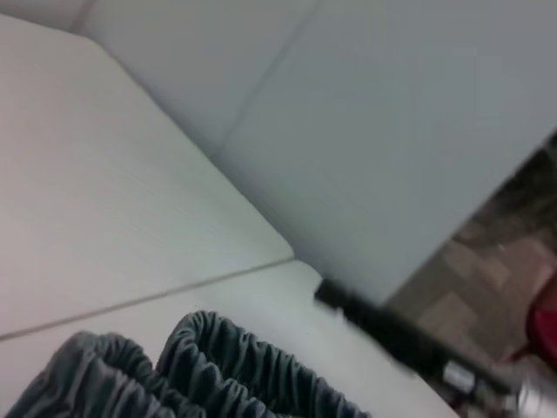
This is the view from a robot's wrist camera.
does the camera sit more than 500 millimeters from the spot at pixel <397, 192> Yes
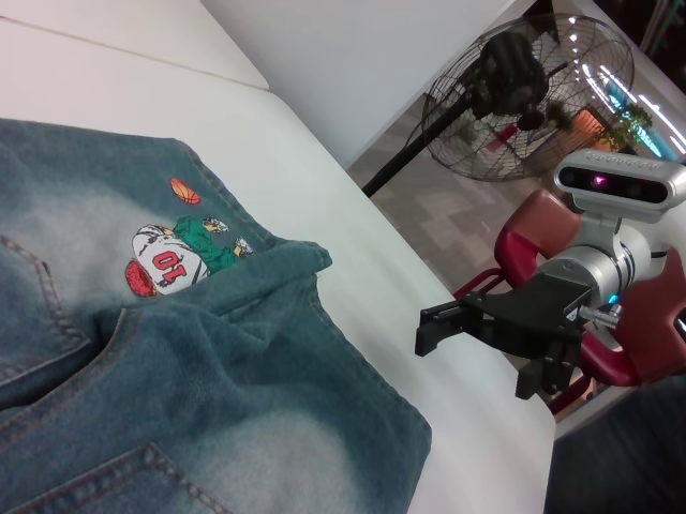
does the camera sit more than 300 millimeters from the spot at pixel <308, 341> Yes
